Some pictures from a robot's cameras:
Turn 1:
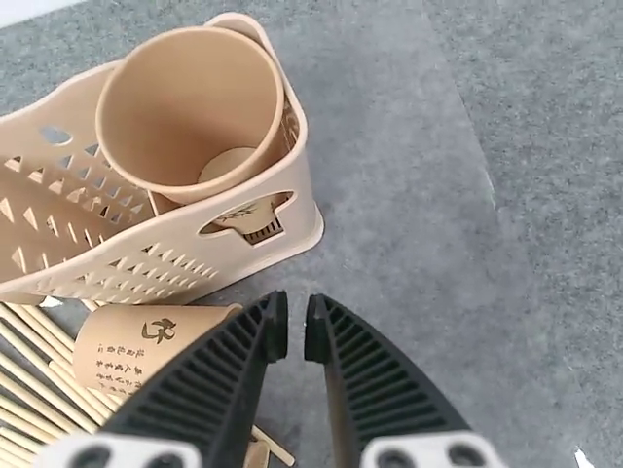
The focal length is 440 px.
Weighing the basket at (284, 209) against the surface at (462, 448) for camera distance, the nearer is the surface at (462, 448).
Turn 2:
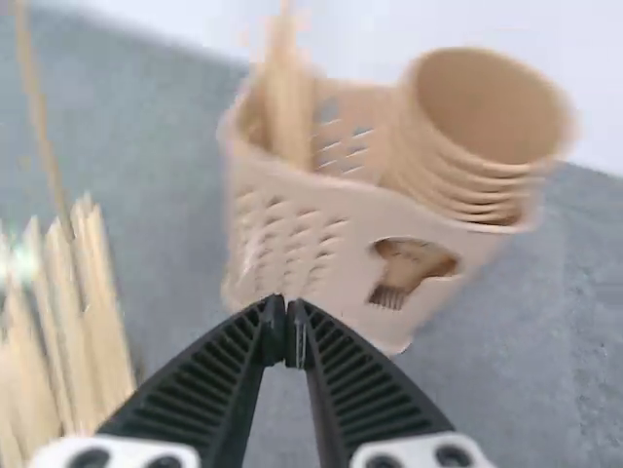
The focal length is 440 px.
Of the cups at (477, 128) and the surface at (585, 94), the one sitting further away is the surface at (585, 94).
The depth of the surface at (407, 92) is 18.0 cm.
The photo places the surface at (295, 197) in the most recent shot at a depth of 20.7 cm.
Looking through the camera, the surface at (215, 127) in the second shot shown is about 41.9 cm away.
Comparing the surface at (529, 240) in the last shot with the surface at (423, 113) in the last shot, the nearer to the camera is the surface at (423, 113) in the last shot.
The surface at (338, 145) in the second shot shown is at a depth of 26.8 cm.
